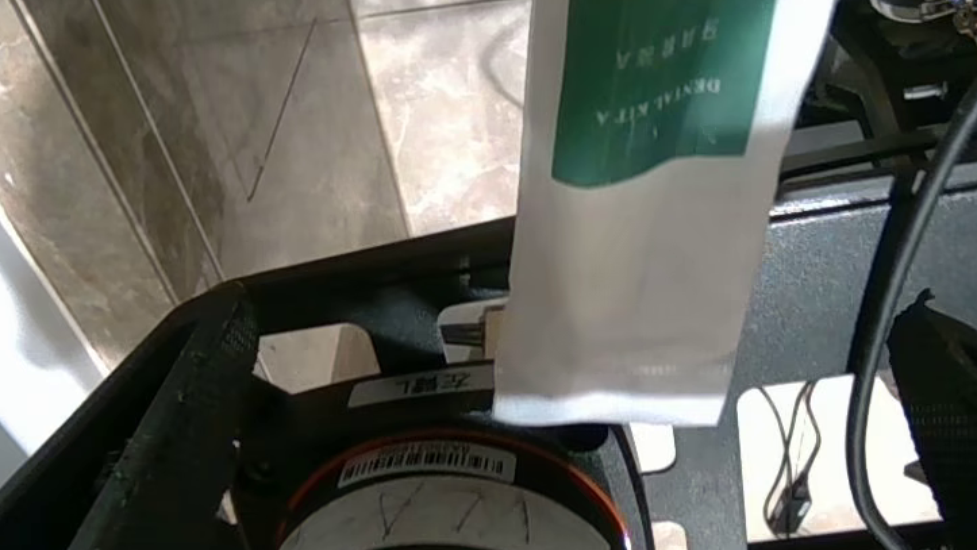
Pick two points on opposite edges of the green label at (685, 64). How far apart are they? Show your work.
Real size ≈ 2.4 cm
Edges: (567, 52), (761, 72)
Size in the image = √((761 - 567)² + (72 - 52)²) = 195 px
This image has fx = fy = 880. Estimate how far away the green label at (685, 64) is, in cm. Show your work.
Distance from the camera = focal length · real size / size in the image = 880 · 2.4 / 195 = 10.8 cm
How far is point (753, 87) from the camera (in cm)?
10.9
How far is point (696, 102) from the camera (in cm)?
10.9
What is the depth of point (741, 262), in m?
0.125
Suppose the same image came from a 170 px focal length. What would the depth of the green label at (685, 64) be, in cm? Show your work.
Distance from the camera = focal length · real size / size in the image = 170 · 2.4 / 195 = 2.1 cm
